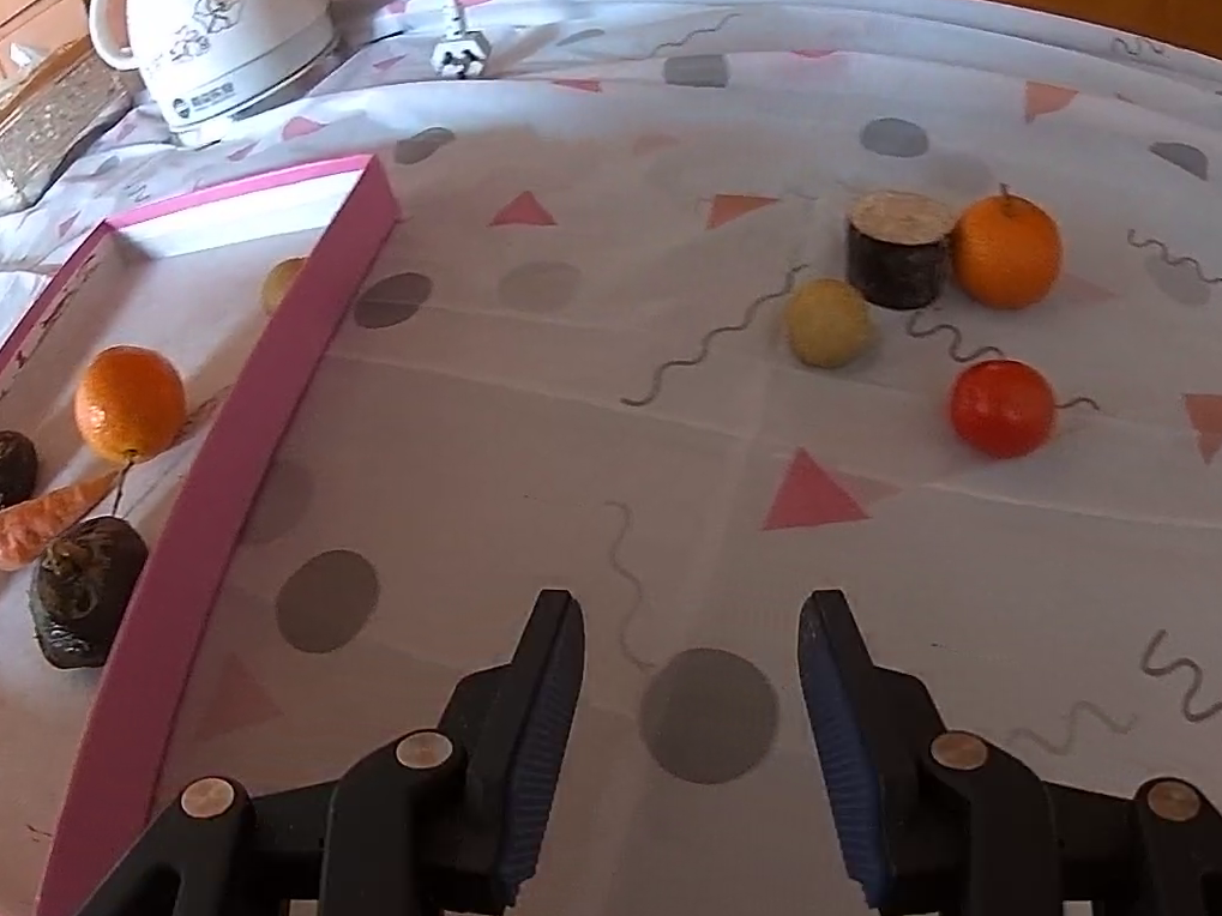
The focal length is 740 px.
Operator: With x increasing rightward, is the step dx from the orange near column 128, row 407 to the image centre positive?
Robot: yes
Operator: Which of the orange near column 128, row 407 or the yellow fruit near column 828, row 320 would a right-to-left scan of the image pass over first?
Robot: the yellow fruit
